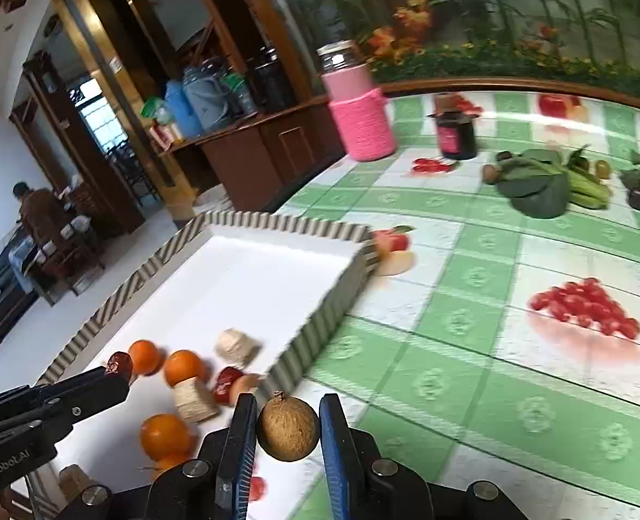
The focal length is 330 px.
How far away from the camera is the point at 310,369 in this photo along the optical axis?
8.62 inches

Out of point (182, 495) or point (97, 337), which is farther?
point (97, 337)

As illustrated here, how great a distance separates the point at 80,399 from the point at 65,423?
0.069 ft

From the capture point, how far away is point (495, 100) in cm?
45.8

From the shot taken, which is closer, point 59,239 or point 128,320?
point 128,320

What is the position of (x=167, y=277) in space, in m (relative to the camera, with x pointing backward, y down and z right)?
(-0.354, 0.016, -0.173)

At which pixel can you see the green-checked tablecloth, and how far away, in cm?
(522, 379), 16.4 cm

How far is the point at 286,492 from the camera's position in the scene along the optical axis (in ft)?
0.491

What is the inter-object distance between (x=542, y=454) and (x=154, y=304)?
14.34 inches

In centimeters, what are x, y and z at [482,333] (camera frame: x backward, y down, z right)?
(-20.0, 4.4, 11.0)

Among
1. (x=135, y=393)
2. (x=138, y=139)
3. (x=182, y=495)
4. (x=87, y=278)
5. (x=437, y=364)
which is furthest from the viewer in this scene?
(x=87, y=278)

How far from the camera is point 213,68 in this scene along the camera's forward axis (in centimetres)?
148.0

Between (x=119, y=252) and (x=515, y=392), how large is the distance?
349.2 centimetres

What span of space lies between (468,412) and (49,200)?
3377 mm

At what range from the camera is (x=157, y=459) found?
16.3cm

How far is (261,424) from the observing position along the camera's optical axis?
0.102m

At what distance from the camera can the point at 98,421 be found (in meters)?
0.218

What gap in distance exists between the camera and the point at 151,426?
17.2 centimetres
